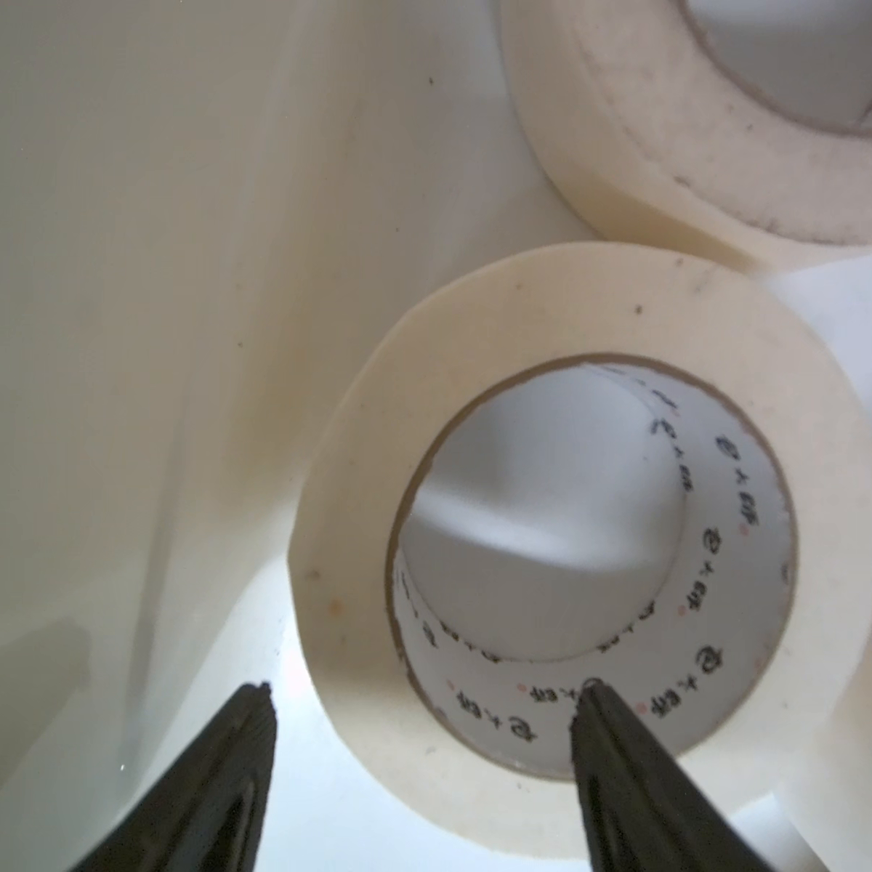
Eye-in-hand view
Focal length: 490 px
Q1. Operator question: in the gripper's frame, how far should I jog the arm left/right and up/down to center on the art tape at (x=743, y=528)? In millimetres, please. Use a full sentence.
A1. To line the gripper up with the art tape at (x=743, y=528) in its own frame, it should move 69 millimeters to the right and 23 millimeters up.

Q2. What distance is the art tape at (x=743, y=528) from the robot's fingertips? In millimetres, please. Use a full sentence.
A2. Right now, the art tape at (x=743, y=528) is 76 millimeters from the gripper tips.

